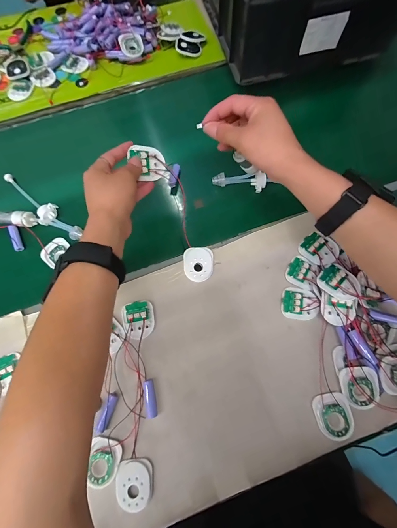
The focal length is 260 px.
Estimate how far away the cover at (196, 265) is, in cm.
41.6
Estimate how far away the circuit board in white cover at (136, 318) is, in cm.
39.4
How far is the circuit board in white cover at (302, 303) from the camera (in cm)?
40.3
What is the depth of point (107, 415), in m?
0.36
